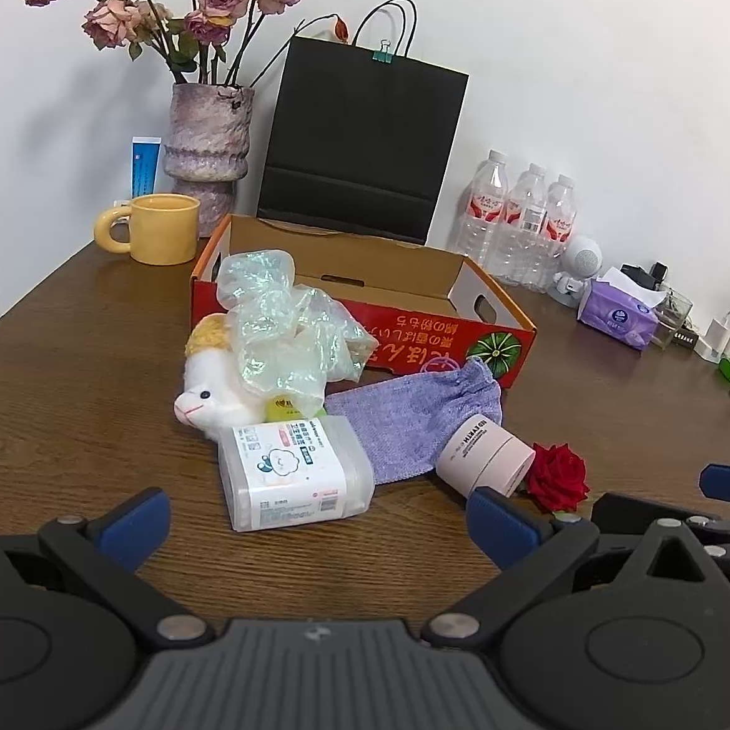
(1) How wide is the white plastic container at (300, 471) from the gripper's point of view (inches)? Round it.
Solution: 3 inches wide.
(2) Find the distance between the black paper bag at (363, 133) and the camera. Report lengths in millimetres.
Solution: 581 millimetres from the camera.
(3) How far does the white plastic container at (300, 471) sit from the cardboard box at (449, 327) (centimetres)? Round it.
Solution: It comes to 22 centimetres.
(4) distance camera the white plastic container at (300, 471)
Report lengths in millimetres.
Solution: 257 millimetres from the camera.
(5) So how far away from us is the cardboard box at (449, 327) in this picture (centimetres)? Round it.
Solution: That's 41 centimetres.
